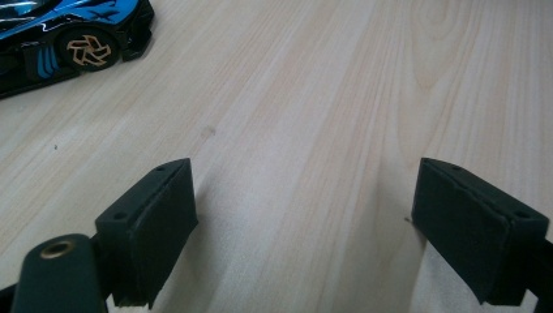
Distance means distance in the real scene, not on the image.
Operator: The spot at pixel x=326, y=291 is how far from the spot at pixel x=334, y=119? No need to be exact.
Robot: Roughly 7 cm.
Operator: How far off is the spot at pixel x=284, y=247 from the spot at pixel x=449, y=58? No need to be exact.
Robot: ~13 cm
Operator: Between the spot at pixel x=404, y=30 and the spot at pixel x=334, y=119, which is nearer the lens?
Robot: The spot at pixel x=334, y=119, I think.
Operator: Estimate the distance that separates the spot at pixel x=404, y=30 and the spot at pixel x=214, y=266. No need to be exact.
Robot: That's roughly 15 cm.
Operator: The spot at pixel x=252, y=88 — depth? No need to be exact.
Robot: The depth is 13 cm.
